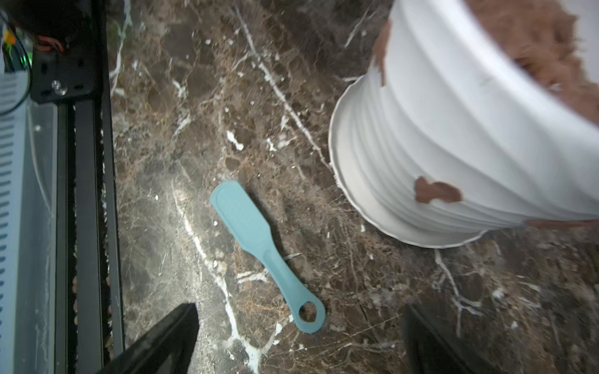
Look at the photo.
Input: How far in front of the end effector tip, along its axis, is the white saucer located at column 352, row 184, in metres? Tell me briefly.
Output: It's 0.150 m.
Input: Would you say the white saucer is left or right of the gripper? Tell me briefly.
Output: Right for the white saucer.
